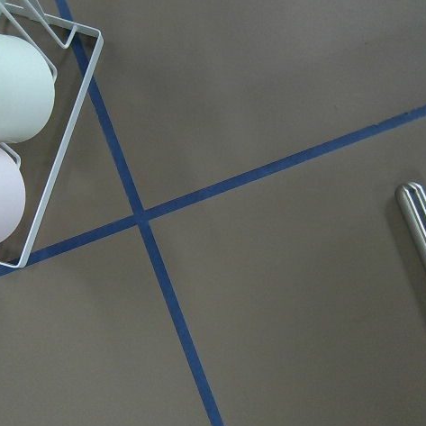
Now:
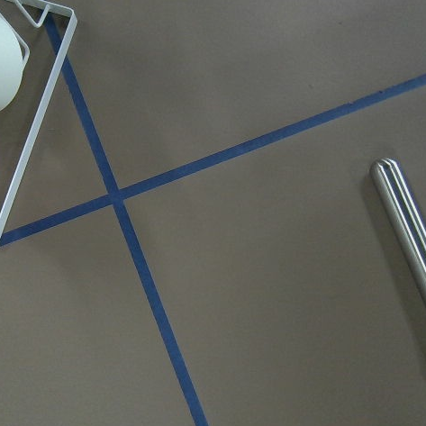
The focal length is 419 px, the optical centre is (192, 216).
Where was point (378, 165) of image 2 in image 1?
[404, 189]
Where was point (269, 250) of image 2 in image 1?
[293, 272]
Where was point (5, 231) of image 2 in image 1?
[33, 250]
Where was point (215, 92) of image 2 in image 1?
[240, 113]
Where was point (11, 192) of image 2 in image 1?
[39, 212]
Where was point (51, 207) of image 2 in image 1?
[78, 227]
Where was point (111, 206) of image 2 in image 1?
[136, 227]
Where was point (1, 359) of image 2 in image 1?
[28, 377]
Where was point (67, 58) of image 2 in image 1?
[94, 79]
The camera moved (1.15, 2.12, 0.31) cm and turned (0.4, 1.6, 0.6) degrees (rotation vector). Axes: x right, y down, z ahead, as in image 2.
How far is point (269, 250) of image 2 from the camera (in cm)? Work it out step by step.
Same point in image 1: (293, 272)
Lens distortion: small
Without the rotation = (293, 272) rotated by (-0.4, -1.6, -0.6) degrees = (281, 274)
Shift in y = 274 - 250 = 24 px
Pixels from centre = 274 - 216 = 58 px
Depth = (focal length * move down - pixels from centre * move ahead) / shift = (419 * 2.12 - 58 * 0.31) / 24 = (888.28 - 17.98) / 24 = 870.3 / 24 = 36.3 cm
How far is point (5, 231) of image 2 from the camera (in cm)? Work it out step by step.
Same point in image 1: (33, 250)
Lens distortion: small
Without the rotation = (33, 250) rotated by (-0.4, -1.6, -0.6) degrees = (20, 255)
Shift in y = 255 - 231 = 24 px
Pixels from centre = 255 - 216 = 39 px
Depth = (focal length * move down - pixels from centre * move ahead) / shift = (419 * 2.12 - 39 * 0.31) / 24 = (888.28 - 12.09) / 24 = 876.19 / 24 = 36.5 cm
